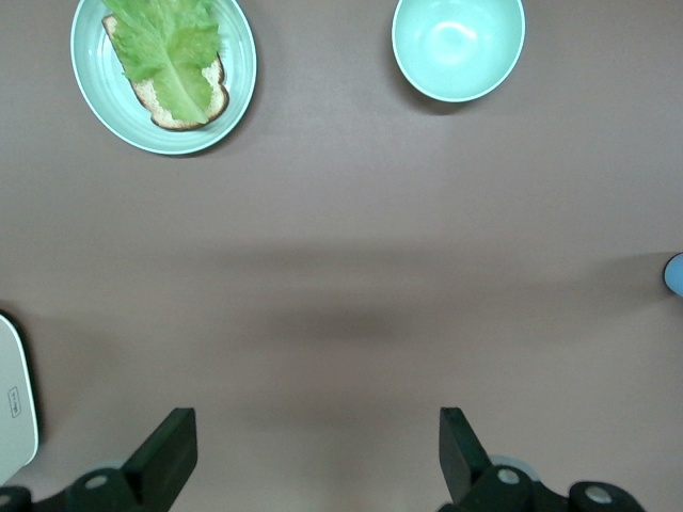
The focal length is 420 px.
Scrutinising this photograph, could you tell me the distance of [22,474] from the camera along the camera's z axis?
1.916 feet

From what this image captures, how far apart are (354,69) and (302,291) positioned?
27.1 centimetres

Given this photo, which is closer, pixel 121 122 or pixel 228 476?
pixel 121 122

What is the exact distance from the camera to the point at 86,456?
578 millimetres

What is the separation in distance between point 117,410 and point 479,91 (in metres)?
0.607

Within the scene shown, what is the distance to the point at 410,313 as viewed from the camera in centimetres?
53.5

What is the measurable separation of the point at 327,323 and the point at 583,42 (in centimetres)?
44.7

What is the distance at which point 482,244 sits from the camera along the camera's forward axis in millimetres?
516

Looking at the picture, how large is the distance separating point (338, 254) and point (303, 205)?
74 millimetres

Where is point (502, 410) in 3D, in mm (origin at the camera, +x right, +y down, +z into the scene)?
(217, 207, 568)

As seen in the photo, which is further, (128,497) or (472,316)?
(472,316)

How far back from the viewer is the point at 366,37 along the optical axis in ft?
1.517

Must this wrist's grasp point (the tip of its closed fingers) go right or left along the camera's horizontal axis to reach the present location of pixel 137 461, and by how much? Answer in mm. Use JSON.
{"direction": "left", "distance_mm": 48}

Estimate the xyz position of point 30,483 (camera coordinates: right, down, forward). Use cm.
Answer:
(-44.9, 31.9, 58.7)

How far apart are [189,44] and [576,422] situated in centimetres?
68.6

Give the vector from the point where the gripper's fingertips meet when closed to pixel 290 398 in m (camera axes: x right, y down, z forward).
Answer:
(-0.063, 0.125, 0.396)

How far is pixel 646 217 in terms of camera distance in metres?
0.510

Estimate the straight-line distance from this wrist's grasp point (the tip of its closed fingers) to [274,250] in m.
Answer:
0.367

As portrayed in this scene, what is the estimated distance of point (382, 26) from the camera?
0.460 meters

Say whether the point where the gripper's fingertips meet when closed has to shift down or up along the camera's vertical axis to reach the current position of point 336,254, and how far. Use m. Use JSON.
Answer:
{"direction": "up", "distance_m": 0.070}

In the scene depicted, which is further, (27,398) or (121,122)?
(27,398)

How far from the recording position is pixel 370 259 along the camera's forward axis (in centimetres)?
51.9

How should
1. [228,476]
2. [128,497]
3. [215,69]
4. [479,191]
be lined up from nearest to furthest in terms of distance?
[128,497] → [215,69] → [479,191] → [228,476]

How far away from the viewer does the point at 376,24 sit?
459mm

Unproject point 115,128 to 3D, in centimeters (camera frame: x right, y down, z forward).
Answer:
(-25.7, -14.8, 45.9)

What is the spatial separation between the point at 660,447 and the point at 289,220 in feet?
1.999

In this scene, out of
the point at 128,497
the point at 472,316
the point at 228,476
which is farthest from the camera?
the point at 228,476
